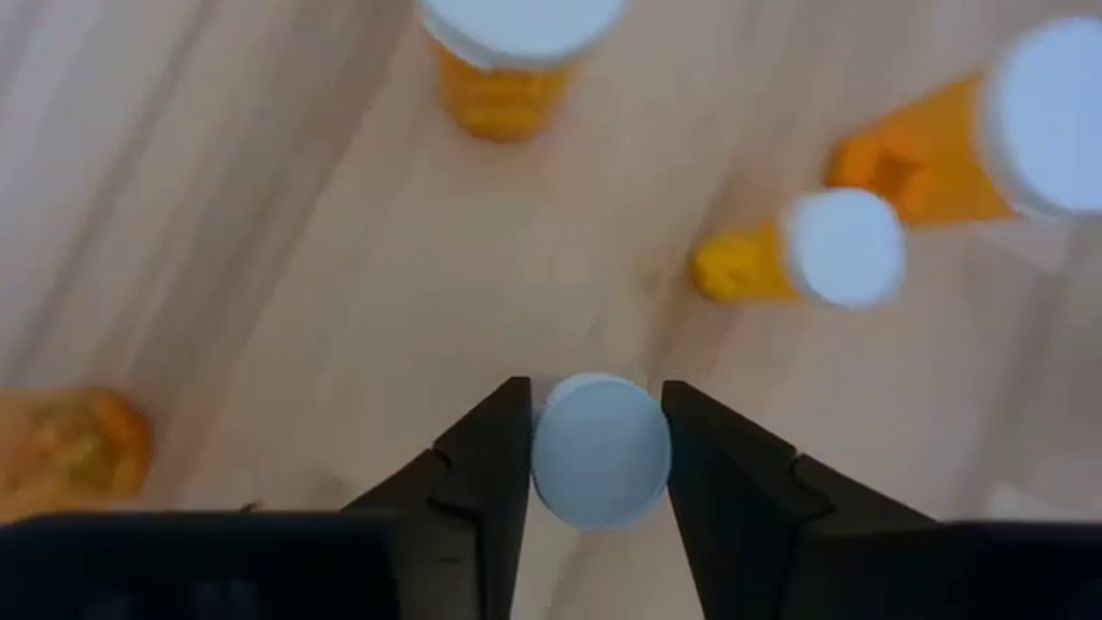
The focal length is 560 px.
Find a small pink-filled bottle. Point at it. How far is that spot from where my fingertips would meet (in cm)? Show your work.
Where the fingertips would meet: at (606, 412), depth ≈ 11.0 cm
Small pink-filled bottle: at (601, 452), depth ≈ 10.1 cm
Forward = object depth − fingertip depth = 10.1 − 11.0 = -0.9 cm
Right of the fingertips ≈ -0.2 cm
Down from the fingertips ≈ 0.6 cm
Total distance = √(forward² + right² + down²) = √((-0.9)² + (-0.2)² + 0.6²) = 1.1 cm
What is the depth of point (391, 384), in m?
0.167
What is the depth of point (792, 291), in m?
0.131
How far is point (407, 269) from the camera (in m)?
0.168
